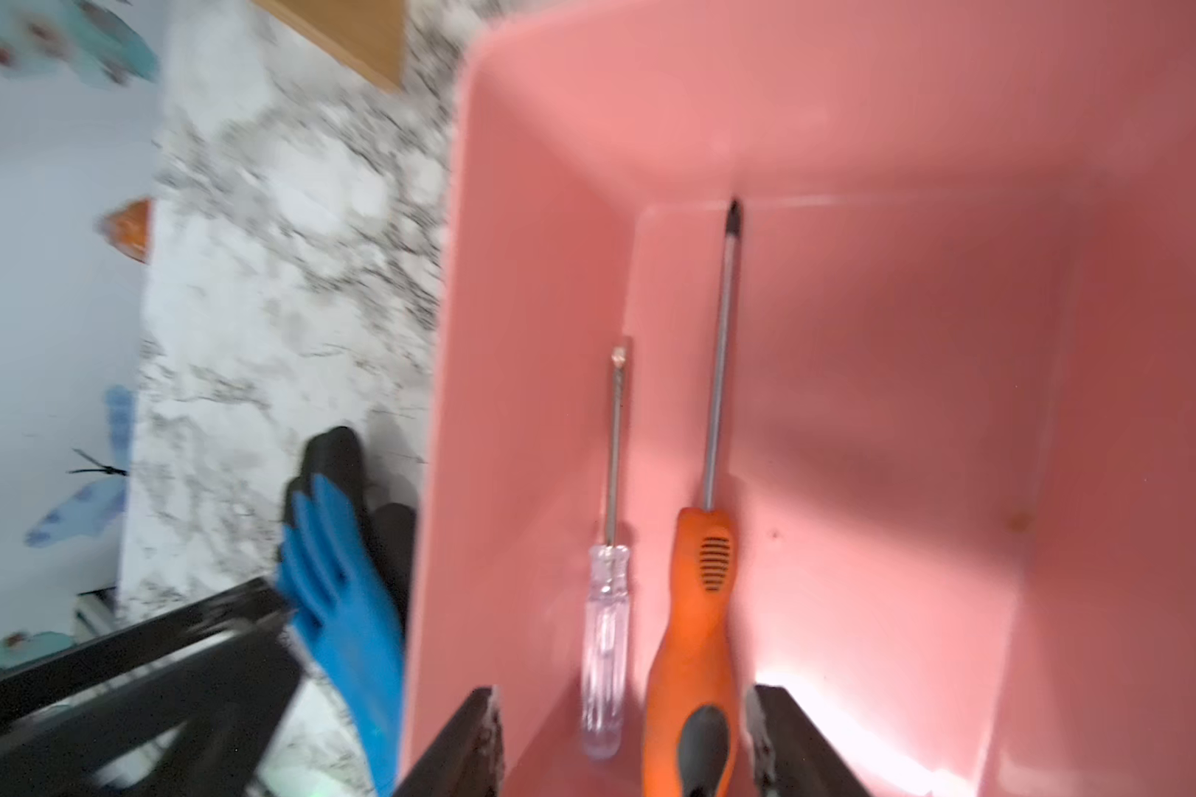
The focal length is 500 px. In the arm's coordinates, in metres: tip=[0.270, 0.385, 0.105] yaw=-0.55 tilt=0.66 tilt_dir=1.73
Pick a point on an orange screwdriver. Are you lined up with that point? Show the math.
Orange screwdriver: at (692, 698)
Where the gripper would land if it went straight down: (713, 619)
Offset right in the picture ≈ -0.004 m
Offset up in the picture ≈ -0.021 m
Picture right, in the arm's axes = (cos(yaw), sin(yaw)) = (cos(-0.55), sin(-0.55)) = (0.853, -0.523)
Picture up, in the arm's axes = (-sin(yaw), cos(yaw)) = (0.523, 0.853)
Move = offset right · picture right + offset up · picture up = -0.004 · (0.853, -0.523) + (-0.021) · (0.523, 0.853) = (-0.014, -0.016) m
New position = tip + move = (0.270, 0.385) + (-0.014, -0.016) = (0.256, 0.369) m
Distance to move = √((-0.014)² + (-0.016)²) = 0.021 m
Lined up (within 0.02 m)? 0.021 ≥ 0.02, so no
